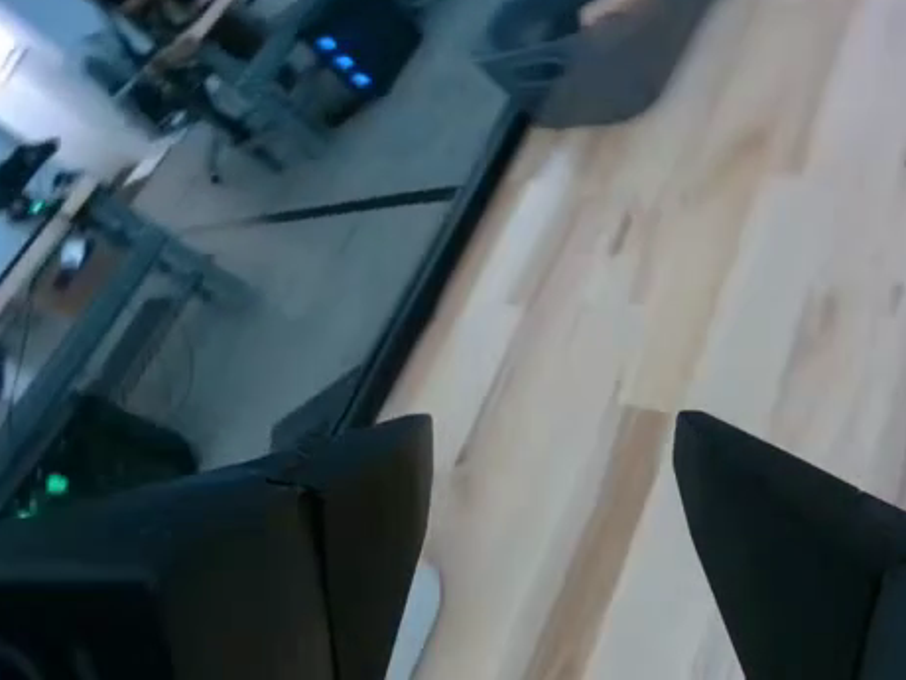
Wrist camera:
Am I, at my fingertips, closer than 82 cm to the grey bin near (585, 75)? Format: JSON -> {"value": true}
